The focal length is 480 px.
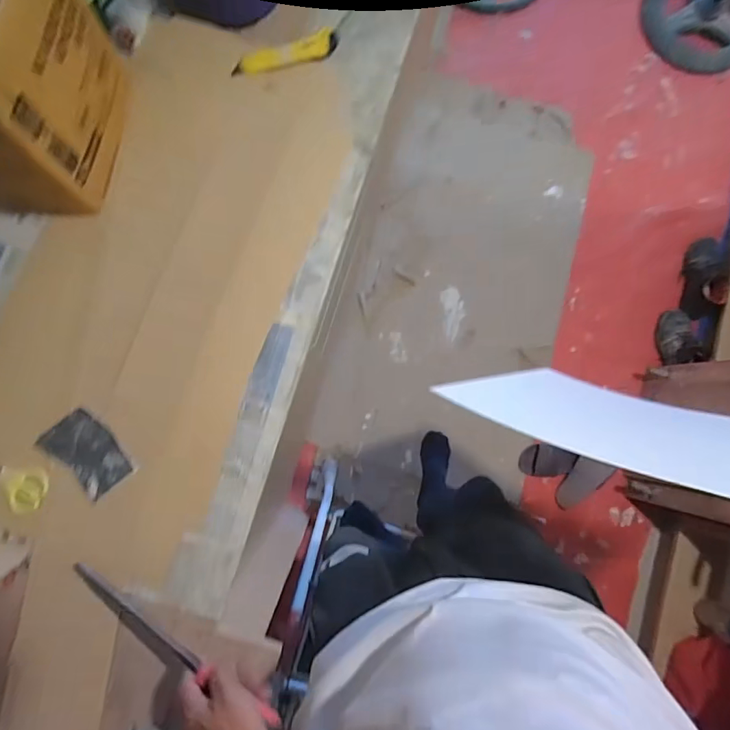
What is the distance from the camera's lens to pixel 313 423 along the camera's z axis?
1504 mm

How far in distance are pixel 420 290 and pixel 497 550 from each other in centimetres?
105.9

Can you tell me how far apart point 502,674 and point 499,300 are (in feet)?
4.49

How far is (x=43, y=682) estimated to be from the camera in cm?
58.3

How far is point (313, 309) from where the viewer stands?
2.190 feet

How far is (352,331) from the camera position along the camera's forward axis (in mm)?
1534

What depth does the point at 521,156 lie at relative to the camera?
5.333 feet

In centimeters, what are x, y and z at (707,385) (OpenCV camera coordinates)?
(97.1, 5.9, 136.5)

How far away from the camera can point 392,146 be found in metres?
1.56

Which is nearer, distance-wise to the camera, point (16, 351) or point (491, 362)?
point (16, 351)

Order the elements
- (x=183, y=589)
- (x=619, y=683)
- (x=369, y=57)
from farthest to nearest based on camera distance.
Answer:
1. (x=369, y=57)
2. (x=183, y=589)
3. (x=619, y=683)

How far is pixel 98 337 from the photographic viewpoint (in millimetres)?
613

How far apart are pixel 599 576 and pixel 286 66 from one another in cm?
162.1

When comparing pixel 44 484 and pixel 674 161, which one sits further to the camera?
pixel 674 161

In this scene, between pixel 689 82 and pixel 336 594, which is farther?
pixel 689 82

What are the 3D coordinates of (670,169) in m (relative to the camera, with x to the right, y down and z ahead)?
(1.079, -0.689, 1.700)

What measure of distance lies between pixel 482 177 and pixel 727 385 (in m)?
0.97

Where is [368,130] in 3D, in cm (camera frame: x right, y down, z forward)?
(0.5, -34.2, 70.1)

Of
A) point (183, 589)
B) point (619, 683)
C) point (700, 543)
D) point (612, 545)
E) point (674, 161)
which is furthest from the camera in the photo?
point (674, 161)

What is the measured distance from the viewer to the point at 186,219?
24.71 inches

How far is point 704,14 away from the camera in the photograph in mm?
1688

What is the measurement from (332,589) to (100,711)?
0.31m

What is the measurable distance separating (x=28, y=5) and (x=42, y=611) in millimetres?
659
